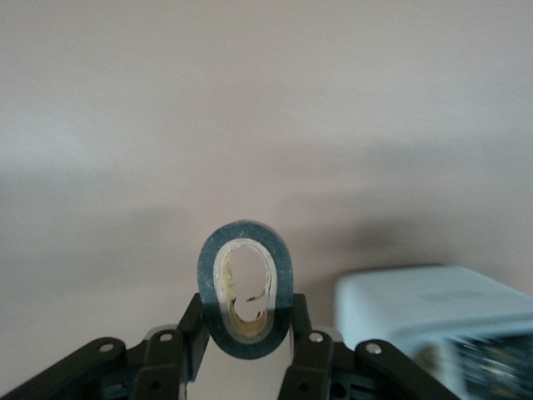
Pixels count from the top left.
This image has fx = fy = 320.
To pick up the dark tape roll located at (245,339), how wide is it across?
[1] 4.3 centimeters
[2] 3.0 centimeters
[1] 4.3 centimeters
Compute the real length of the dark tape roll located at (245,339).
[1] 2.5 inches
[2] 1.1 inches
[1] 2.5 inches
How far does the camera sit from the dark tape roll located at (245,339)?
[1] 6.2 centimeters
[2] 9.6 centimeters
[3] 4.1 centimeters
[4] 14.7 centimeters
[4] 14.7 centimeters
